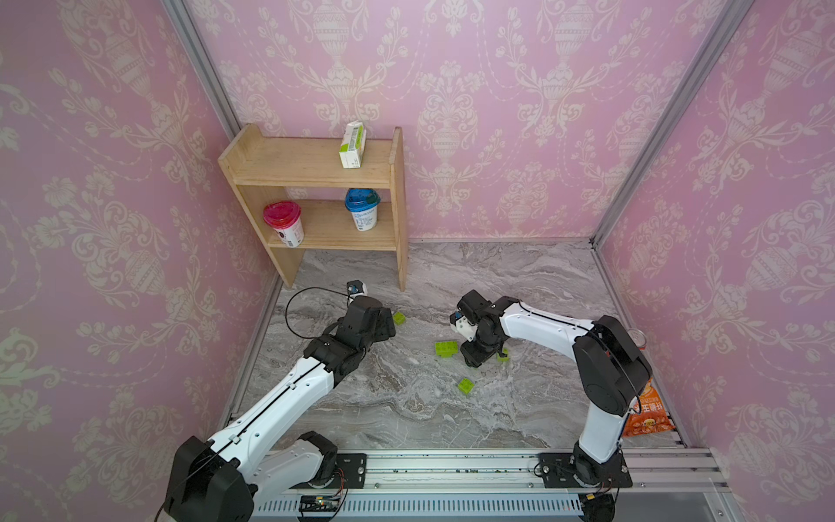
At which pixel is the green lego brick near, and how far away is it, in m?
(466, 386), 0.868 m
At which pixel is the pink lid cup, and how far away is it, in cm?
(292, 234), 87.0 cm
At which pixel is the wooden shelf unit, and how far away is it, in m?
(296, 206), 0.875 m
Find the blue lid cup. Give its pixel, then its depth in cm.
(363, 208), 88.1 cm
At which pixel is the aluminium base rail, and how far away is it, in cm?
(431, 484), 74.7 cm
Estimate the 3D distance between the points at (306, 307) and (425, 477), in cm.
60.8
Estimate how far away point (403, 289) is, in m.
1.08
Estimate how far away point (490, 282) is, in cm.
110.9
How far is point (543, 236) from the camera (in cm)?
125.9
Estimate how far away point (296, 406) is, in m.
0.49
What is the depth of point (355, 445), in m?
0.79
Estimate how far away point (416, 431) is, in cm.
81.3
